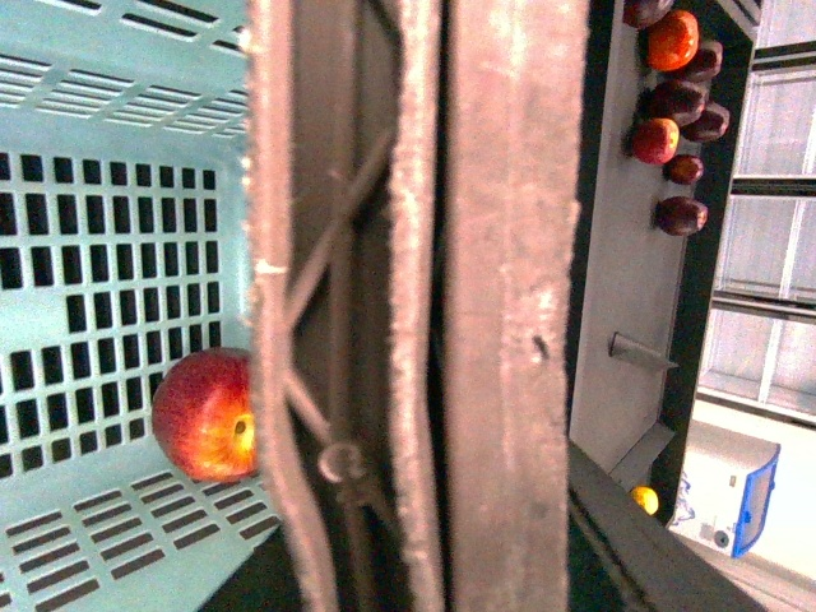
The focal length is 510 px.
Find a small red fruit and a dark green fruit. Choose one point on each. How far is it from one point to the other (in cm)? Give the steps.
Small red fruit: at (655, 139), depth: about 82.7 cm
Dark green fruit: at (678, 101), depth: about 84.6 cm
Offset across the image: about 8.6 cm
Depth offset = 84.6 - 82.7 = 1.9 cm
Total distance = sqrt(offset across the image^2 + depth offset^2) = sqrt(8.6^2 + 1.9^2) = 8.8 cm
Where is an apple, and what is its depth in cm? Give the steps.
Pixel: (202, 415)
Opposite edges: (199, 351), (206, 480)
Apparent size = sqrt((206 - 199)^2 + (480 - 351)^2) = 129 px
True size: about 7.9 cm
Distance = focal length * true size / apparent size = 510 * 7.9 / 129 = 31.2 cm
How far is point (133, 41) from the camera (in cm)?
19.0
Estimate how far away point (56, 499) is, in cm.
29.0
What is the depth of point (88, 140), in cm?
27.4
